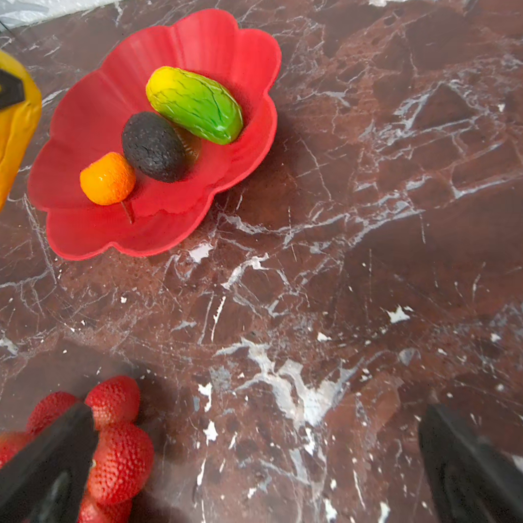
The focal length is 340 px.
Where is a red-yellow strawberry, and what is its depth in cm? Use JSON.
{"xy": [121, 467], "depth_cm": 18.7}
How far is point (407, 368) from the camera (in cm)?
20.3
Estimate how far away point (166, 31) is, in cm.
35.5
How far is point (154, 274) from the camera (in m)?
0.293
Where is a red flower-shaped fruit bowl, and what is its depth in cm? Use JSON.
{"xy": [204, 44], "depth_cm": 34.5}
